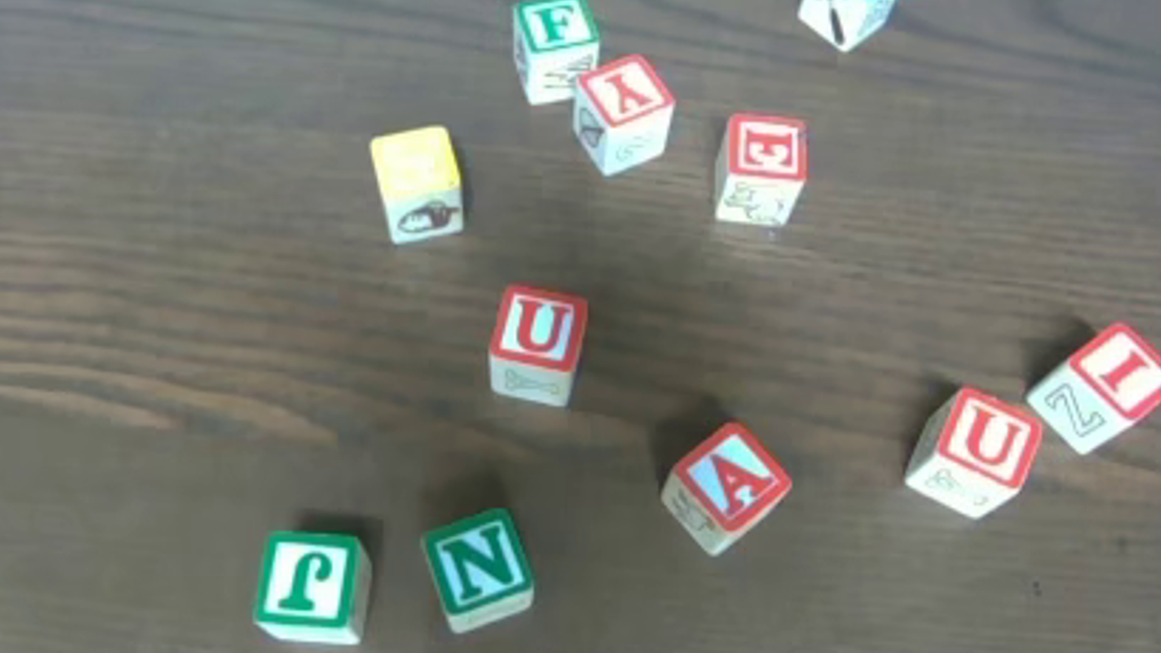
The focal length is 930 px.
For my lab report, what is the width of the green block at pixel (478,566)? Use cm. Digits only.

3.0

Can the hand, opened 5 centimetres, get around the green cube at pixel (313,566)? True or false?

true

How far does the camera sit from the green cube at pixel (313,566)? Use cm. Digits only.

29.3

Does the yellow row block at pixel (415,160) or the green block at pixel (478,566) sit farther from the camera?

yellow row block

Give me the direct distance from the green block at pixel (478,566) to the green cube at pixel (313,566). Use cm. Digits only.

5.2

